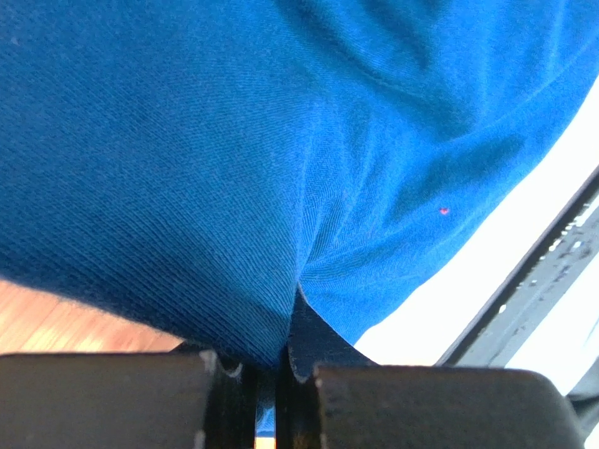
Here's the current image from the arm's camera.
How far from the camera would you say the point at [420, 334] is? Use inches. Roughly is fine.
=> 12
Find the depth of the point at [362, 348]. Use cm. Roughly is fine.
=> 27
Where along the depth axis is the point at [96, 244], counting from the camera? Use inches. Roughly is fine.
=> 3
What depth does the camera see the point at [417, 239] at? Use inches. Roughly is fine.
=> 8
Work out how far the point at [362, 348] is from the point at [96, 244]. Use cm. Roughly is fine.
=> 22
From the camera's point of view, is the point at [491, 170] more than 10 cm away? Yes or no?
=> Yes.
